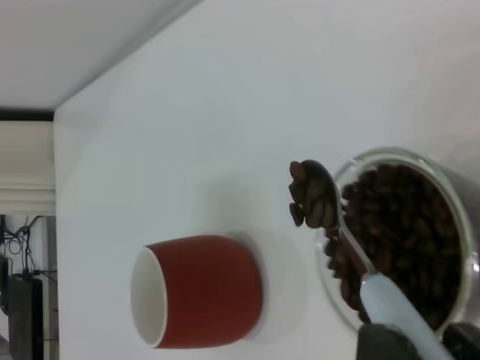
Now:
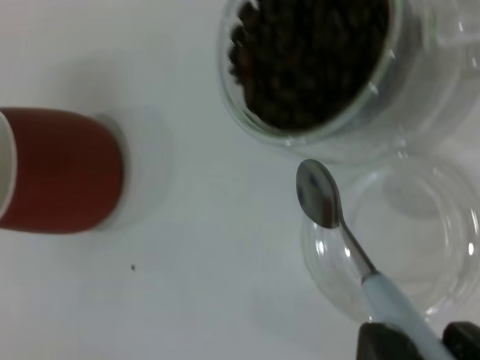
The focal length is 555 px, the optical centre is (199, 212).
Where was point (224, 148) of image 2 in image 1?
hidden
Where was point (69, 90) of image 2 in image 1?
[214, 205]
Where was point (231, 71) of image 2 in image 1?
[328, 264]
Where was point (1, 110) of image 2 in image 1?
[151, 248]
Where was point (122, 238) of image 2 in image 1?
[266, 351]
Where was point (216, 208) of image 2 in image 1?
[346, 343]
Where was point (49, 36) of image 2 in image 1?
[196, 153]
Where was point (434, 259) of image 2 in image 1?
out of view
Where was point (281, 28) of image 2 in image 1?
[371, 229]
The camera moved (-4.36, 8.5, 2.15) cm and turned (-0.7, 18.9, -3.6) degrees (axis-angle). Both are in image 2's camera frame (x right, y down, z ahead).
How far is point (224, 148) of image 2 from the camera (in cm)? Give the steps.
Match in image 1: hidden, so can't triangulate
Depth by eye ~ 35.1 cm
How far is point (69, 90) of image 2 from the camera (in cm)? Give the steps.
Match in image 1: (214, 205)
Lens distortion: small
Corrected for the turn = (214, 205) rotated by (0.7, -18.9, 3.6) degrees = (26, 193)
Shift in y = 193 - 90 = 103 px
Pixels from centre = 193 - 212 = -19 px
Depth = (focal length * move down - pixels from centre * move ahead) / shift = (555 * 8.5 - (-19) * 2.15) / 103 = (4717.5 - (-40.85)) / 103 = 4758.35 / 103 = 46.2 cm
